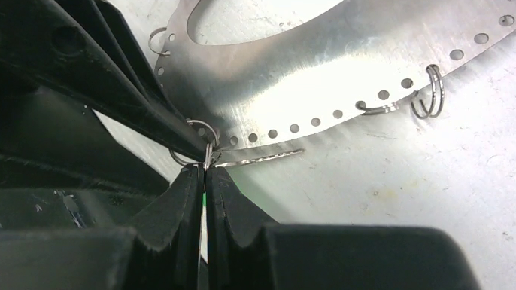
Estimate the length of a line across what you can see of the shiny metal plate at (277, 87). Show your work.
True size ~ 15.2 cm
Edge pixels: (162, 50), (484, 50)
Size in the image = 484 - 162 = 322 px
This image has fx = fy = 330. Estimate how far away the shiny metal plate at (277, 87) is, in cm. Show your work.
Distance = focal length * true size / size in the image = 330 * 15.2 / 322 = 15.6 cm
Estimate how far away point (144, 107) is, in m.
0.11
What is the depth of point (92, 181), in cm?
12.1
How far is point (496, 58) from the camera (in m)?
0.13
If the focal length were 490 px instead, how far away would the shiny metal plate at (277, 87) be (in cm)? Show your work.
Distance = focal length * true size / size in the image = 490 * 15.2 / 322 = 23.1 cm
